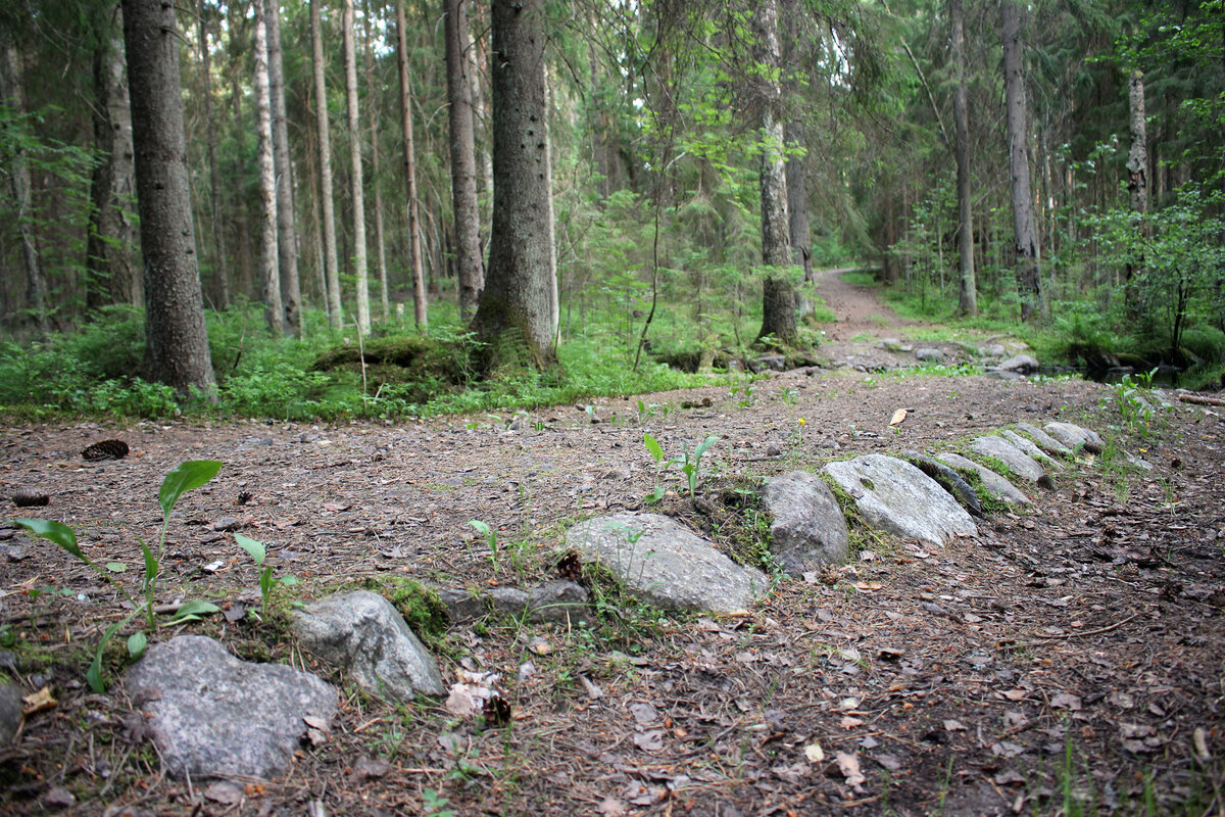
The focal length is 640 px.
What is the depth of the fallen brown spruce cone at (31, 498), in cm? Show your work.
Edges: (12, 498), (50, 496)
True size: about 19.0 cm
Size in pixels = sqrt((50 - 12)^2 + (498 - 496)^2) = 38 px
Distance = focal length * true size / size in pixels = 640 * 19.0 / 38 = 320.0 cm
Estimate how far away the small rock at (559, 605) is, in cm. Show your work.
Edges: (527, 610), (590, 610)
True size: about 22.3 cm
Size in pixels = 590 - 527 = 63 px
Distance = focal length * true size / size in pixels = 640 * 22.3 / 63 = 226.5 cm
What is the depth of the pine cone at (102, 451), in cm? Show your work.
Edges: (81, 452), (129, 448)
True size: about 32.6 cm
Size in pixels = sqrt((129 - 81)^2 + (452 - 448)^2) = 48 px
Distance = focal length * true size / size in pixels = 640 * 32.6 / 48 = 434.7 cm
